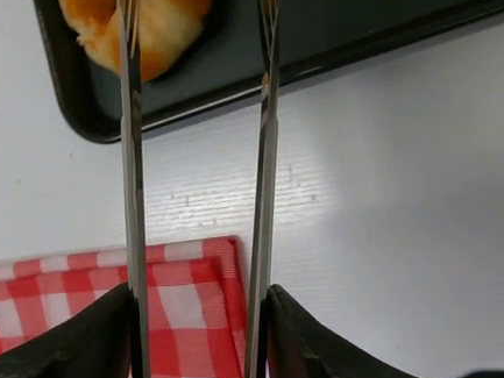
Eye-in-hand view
Looking down the gripper's axis, how far ahead of the tips is the black tray at pixel <350, 9>? Use mm. Reply in plain English.
Answer: About 154 mm, forward only.
How big is the sideways gap from the hand to the black tray at pixel <350, 9>, and which way? Use mm. Reply in plain English.
Answer: It's 72 mm to the right.
